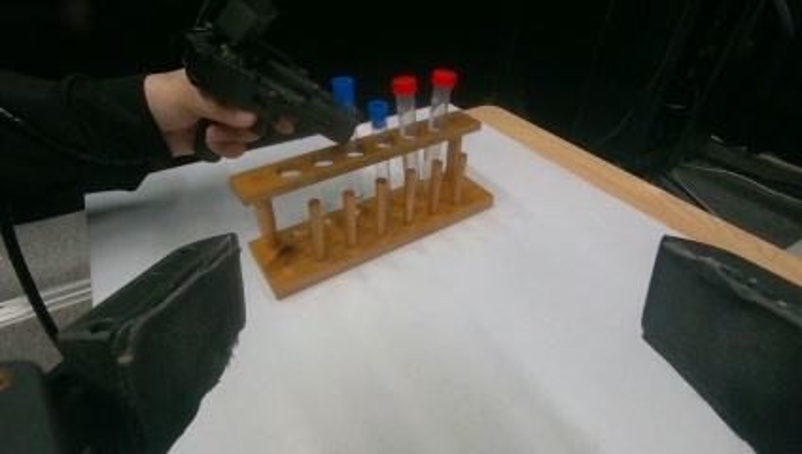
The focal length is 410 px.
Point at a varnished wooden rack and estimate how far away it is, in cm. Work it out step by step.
Pixel: (305, 252)
Edge pixels: (262, 235), (463, 175)
Size in pixels = √((463 - 262)² + (235 - 175)²) = 210 px
True size ≈ 19.5 cm
Distance from the camera = focal length · true size / size in pixels = 410 · 19.5 / 210 = 38.1 cm
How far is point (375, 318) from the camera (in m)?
0.321
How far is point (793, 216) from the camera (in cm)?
149.0
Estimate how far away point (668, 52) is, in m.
1.283
